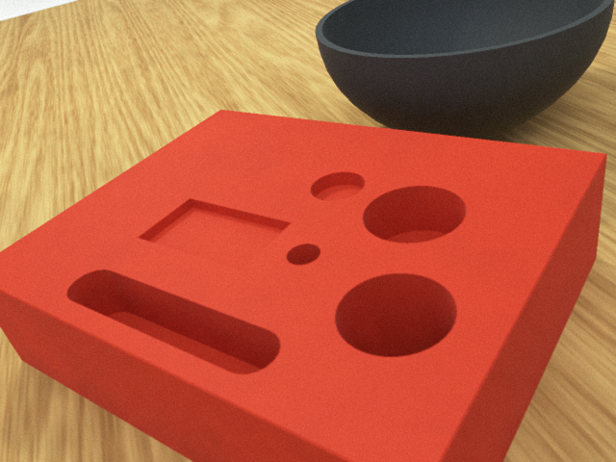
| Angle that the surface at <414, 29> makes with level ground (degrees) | 62° |
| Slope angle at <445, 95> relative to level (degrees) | 72° |
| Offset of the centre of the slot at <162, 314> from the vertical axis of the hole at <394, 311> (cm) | 7.9 cm |
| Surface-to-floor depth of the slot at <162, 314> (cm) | 2.2 cm |
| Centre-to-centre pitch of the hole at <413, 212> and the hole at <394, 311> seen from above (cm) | 5.4 cm |
